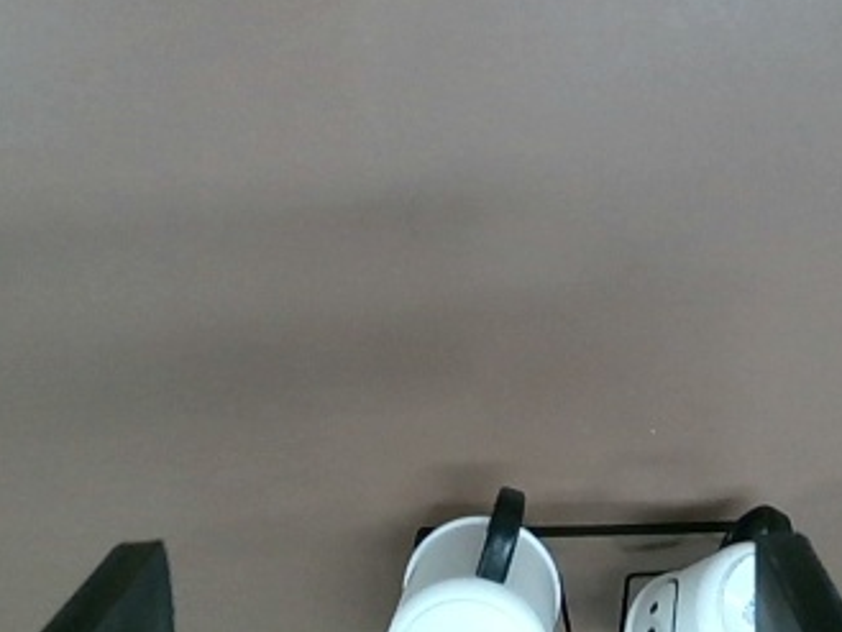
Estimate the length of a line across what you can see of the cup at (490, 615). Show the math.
True size ≈ 8.4 cm
Opposite edges: (401, 603), (553, 625)
Apparent size = sqrt((553 - 401)^2 + (625 - 603)^2) = 154 px
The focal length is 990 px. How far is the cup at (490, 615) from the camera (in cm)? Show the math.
Depth = focal length * true size / apparent size = 990 * 8.4 / 154 = 54.0 cm
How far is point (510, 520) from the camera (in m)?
0.55
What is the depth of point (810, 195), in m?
0.61
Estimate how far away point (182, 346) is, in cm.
63.9
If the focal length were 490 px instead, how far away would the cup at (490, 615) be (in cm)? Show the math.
Depth = focal length * true size / apparent size = 490 * 8.4 / 154 = 26.7 cm
